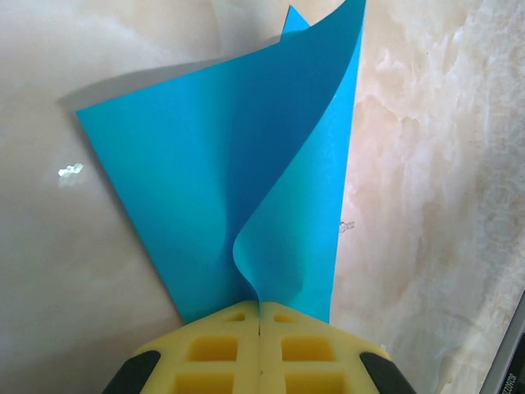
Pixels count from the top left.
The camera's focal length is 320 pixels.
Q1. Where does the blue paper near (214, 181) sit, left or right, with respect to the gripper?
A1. left

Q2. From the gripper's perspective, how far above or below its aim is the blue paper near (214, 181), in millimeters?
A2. 42 up

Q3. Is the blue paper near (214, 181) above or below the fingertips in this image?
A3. above

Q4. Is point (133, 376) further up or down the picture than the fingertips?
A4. down

